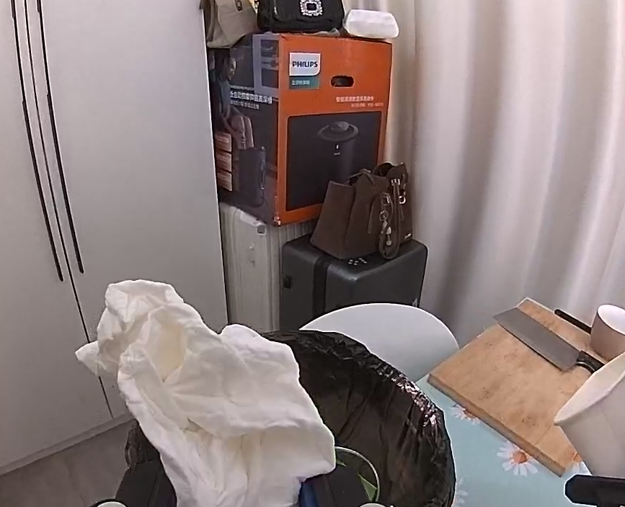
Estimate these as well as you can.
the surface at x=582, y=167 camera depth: 94.1 centimeters
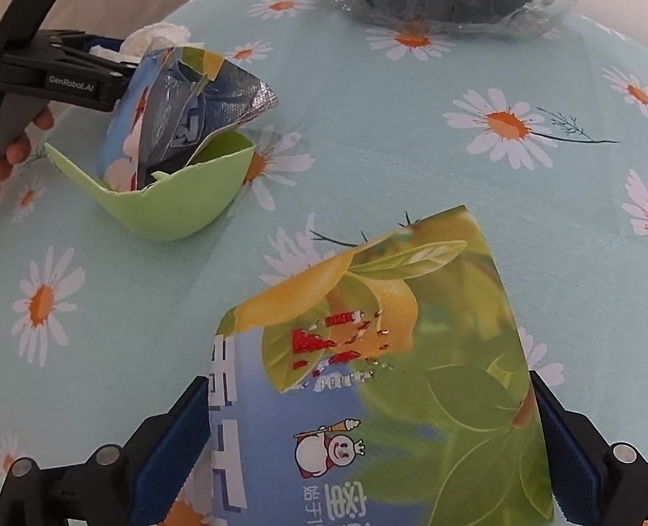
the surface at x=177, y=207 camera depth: 12.4 centimeters
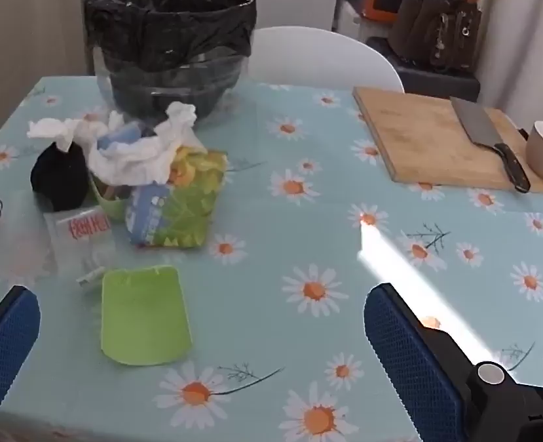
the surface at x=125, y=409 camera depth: 28.7 centimeters
